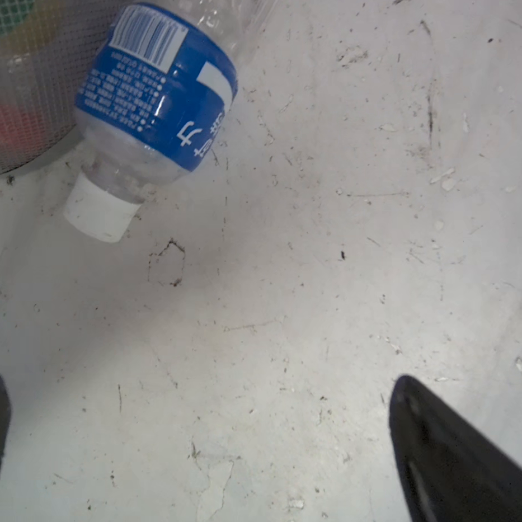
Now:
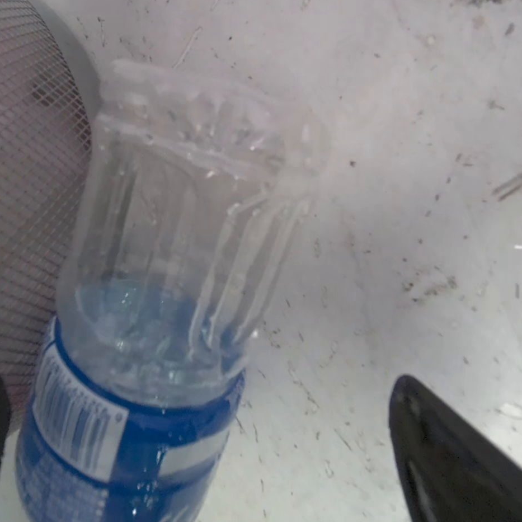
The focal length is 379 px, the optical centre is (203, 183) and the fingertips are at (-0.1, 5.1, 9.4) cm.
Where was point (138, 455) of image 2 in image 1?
[188, 60]
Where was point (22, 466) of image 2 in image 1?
[97, 78]
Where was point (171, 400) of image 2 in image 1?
[211, 36]
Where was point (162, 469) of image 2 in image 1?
[200, 76]
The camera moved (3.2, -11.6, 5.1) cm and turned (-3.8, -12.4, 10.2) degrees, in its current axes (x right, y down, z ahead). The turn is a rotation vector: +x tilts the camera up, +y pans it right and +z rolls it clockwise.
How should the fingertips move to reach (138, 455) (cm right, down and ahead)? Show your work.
Match in image 1: (188, 60)
Lens distortion: small
Without the rotation = (188, 60) rotated by (3.8, 12.4, -10.2) degrees = (246, 28)
Shift in y = 28 − 455 = -427 px
Pixels from centre = 28 − 183 = -155 px
Depth = (focal length × move down − pixels from centre × move ahead) ÷ shift = (379 × (-11.6) − (-155) × 5.1) ÷ (-427) = (-4396.4 − (-790.5)) ÷ (-427) = -3605.9 ÷ (-427) = 8.4 cm
Right of the camera ≈ -1.4 cm
Down from the camera ≈ 5.7 cm
From the fingertips = (right, down, depth) − fingertips = (-1.4, 5.7, 8.4) − (-0.1, 5.1, 9.4) = (-1.3, 0.6, -1.0) cm
Would the fingertips close on that exact spot? yes
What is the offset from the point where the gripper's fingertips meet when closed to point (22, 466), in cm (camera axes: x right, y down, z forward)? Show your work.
Match in image 1: (97, 78)
Lens distortion: small
Without the rotation = (97, 78) rotated by (3.8, 12.4, -10.2) degrees = (162, 68)
Shift in y = 68 − 466 = -398 px
Pixels from centre = 68 − 183 = -115 px
Depth = (focal length × move down − pixels from centre × move ahead) ÷ shift = (379 × (-11.6) − (-115) × 5.1) ÷ (-398) = (-4396.4 − (-586.5)) ÷ (-398) = -3809.9 ÷ (-398) = 9.6 cm
Right of the camera ≈ -4.6 cm
Down from the camera ≈ 6.7 cm
From the fingertips = (right, down, depth) − fingertips = (-4.6, 6.7, 9.6) − (-0.1, 5.1, 9.4) = (-4.5, 1.6, 0.2) cm
Would the fingertips close on that exact spot? maybe
